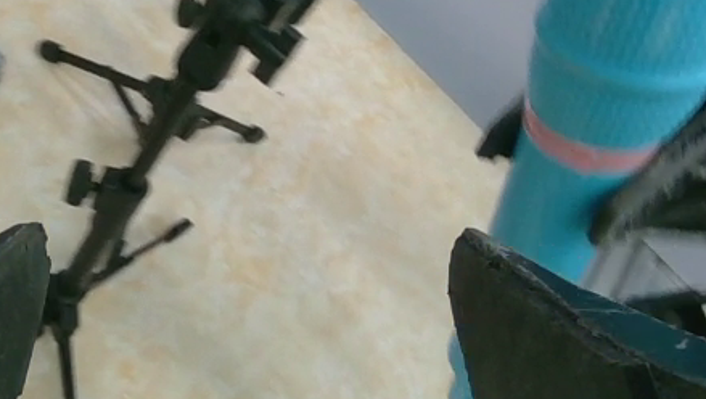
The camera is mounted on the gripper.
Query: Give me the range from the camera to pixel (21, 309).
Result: Approximately 128 millimetres.
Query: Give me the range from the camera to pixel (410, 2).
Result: Approximately 869 millimetres.
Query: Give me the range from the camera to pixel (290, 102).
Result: Approximately 655 millimetres.
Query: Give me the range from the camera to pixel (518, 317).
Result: Approximately 117 millimetres.
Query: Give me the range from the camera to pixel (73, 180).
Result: Approximately 302 millimetres.
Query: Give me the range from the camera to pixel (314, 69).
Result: Approximately 705 millimetres.
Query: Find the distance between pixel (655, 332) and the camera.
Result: Approximately 99 millimetres.
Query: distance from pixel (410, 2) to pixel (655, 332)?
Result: Approximately 813 millimetres.
